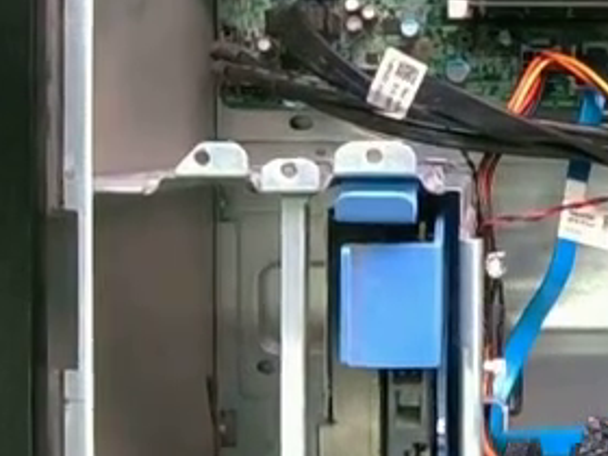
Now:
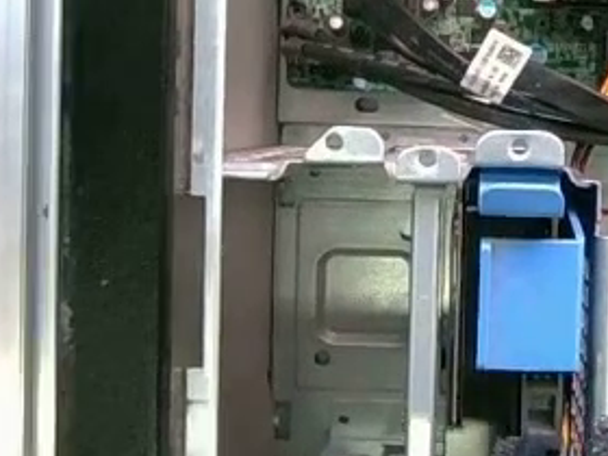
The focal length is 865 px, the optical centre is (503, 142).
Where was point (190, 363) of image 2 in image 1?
[66, 365]
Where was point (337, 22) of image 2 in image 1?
[265, 44]
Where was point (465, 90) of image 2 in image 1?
[372, 105]
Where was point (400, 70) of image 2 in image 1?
[311, 89]
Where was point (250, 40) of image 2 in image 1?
[179, 63]
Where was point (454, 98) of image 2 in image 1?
[364, 114]
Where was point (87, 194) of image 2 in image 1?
out of view
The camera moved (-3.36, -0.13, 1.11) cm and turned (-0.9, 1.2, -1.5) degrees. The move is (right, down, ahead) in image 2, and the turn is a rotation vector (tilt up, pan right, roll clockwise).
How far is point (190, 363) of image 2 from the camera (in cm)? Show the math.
Match in image 1: (66, 365)
Lens distortion: small
Without the rotation = (66, 365) rotated by (0.9, -1.2, 1.5) degrees = (39, 341)
Parallax in x = 39 - 190 = -151 px
Pixels from centre = 39 - 503 = -464 px
Depth = (focal length * move right - pixels from centre * move ahead) / parallax = (865 * (-3.36) - (-464) * 1.11) / (-151) = (-2906.4 - (-515.04)) / (-151) = -2391.36 / (-151) = 15.8 cm
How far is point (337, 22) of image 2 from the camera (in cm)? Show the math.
Match in image 1: (265, 44)
Lens distortion: small
Without the rotation = (265, 44) rotated by (0.9, -1.2, 1.5) degrees = (248, 23)
Parallax in x = 248 - 337 = -89 px
Pixels from centre = 248 - 503 = -255 px
Depth = (focal length * move right - pixels from centre * move ahead) / parallax = (865 * (-3.36) - (-255) * 1.11) / (-89) = (-2906.4 - (-283.05)) / (-89) = -2623.35 / (-89) = 29.5 cm
